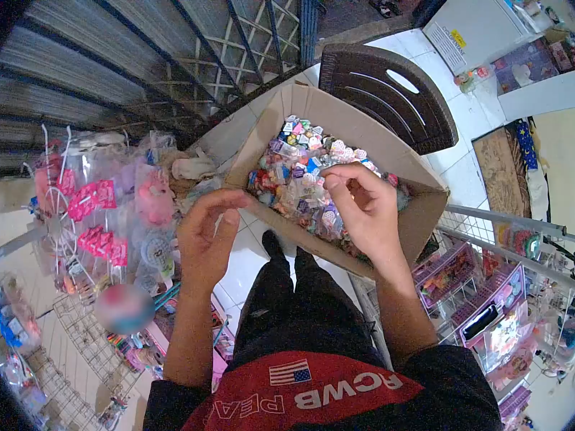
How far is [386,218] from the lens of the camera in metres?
0.233

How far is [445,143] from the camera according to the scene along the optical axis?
42.8cm

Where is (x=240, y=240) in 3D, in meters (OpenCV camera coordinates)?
(-0.284, 0.154, 1.318)

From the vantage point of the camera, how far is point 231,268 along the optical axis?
1.326 meters

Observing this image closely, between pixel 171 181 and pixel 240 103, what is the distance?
34.57 inches

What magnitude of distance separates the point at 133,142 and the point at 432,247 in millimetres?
1170

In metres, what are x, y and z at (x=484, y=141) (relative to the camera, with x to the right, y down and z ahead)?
(1.409, -0.530, 1.052)

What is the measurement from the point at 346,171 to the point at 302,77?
1.196 metres

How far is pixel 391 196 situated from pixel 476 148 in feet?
5.202

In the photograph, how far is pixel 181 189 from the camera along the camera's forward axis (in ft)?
1.807

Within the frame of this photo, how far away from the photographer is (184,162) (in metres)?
0.536

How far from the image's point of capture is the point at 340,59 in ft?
1.392

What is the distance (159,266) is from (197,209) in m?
0.236

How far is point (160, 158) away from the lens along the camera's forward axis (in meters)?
0.557

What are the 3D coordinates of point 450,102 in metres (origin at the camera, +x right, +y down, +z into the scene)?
(1.172, -0.820, 1.118)

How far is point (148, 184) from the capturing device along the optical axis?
0.330 metres

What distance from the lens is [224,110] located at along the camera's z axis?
1187 mm
